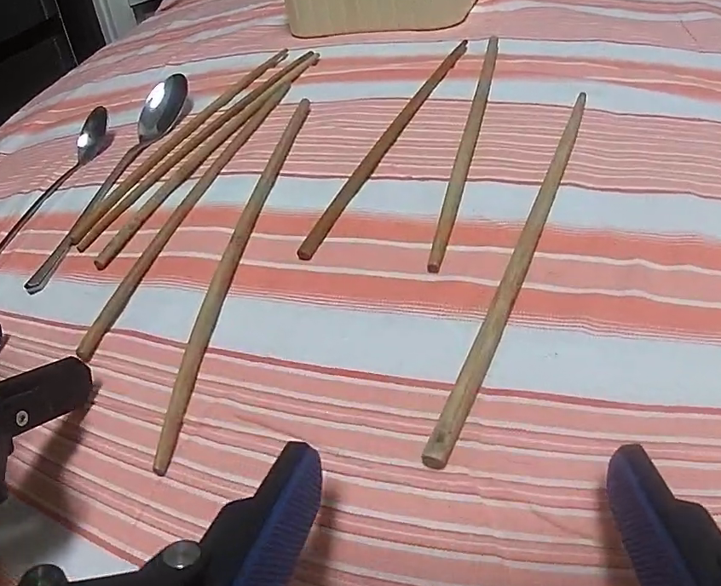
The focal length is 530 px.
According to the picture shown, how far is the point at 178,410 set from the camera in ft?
0.542

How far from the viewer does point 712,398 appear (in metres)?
0.128

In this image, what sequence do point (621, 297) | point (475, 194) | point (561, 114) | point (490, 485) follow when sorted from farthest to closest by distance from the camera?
1. point (561, 114)
2. point (475, 194)
3. point (621, 297)
4. point (490, 485)

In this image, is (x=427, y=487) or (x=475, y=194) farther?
(x=475, y=194)

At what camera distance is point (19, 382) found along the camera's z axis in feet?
0.475

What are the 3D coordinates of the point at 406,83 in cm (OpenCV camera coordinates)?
(2.5, -13.2, 31.0)

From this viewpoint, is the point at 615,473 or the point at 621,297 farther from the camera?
the point at 621,297

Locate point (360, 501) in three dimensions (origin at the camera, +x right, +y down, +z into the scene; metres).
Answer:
(-0.002, 0.056, 0.134)

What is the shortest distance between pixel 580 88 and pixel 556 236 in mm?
141

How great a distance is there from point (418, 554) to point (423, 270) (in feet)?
0.342

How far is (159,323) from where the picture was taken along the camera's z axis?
20.0cm

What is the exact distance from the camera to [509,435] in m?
0.138

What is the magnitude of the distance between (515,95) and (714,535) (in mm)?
262

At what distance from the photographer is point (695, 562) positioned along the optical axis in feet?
0.208

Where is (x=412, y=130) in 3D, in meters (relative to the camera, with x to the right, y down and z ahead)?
(0.025, -0.086, 0.267)

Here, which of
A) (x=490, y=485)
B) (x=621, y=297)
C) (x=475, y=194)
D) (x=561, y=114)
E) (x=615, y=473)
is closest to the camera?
(x=615, y=473)

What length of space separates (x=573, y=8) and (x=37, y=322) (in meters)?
0.458

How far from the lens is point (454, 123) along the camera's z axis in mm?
264

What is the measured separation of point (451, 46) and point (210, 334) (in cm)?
27.6

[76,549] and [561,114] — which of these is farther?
[561,114]

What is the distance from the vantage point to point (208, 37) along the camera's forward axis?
0.496 metres

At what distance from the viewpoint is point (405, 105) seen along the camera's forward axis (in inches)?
11.32
